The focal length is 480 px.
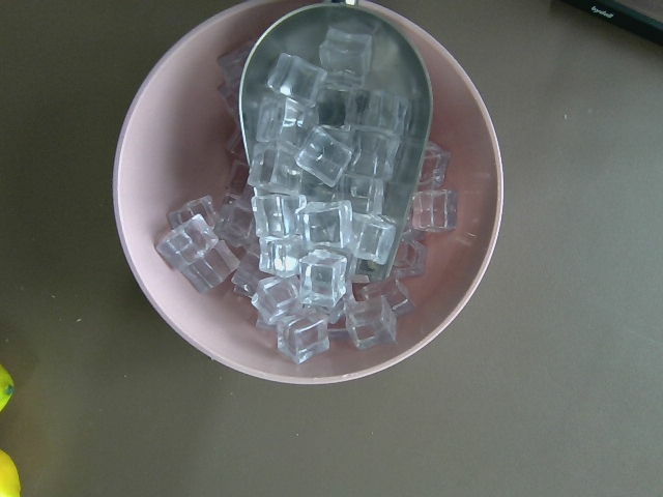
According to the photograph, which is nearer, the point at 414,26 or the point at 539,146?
the point at 414,26

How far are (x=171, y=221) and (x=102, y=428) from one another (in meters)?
0.176

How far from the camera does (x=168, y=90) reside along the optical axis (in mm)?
253

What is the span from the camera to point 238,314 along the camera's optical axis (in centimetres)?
29.7

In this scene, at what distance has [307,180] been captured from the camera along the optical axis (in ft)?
0.836

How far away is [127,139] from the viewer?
0.242m

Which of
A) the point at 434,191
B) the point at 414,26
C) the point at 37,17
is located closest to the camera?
the point at 414,26

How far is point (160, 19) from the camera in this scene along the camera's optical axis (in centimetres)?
33.4

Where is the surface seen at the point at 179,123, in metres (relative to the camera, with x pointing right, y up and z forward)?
(-0.089, 0.071, 0.277)

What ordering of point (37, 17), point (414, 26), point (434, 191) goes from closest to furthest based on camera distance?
1. point (414, 26)
2. point (434, 191)
3. point (37, 17)

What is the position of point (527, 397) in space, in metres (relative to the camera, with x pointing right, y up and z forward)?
(0.143, -0.110, 0.350)

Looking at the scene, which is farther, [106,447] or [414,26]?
[106,447]

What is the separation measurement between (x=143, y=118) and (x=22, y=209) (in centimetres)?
15.9

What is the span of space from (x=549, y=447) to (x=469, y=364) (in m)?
0.086

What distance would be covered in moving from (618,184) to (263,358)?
0.277 metres

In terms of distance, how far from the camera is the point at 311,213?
0.822 ft

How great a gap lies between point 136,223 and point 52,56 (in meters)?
0.172

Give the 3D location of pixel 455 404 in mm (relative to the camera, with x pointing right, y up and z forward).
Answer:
(90, -115, 351)

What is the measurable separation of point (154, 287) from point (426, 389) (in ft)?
0.679

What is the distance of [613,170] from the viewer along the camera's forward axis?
1.123 feet

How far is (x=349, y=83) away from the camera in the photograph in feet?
0.826

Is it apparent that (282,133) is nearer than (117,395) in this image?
Yes

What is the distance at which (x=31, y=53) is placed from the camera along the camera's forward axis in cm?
33.4
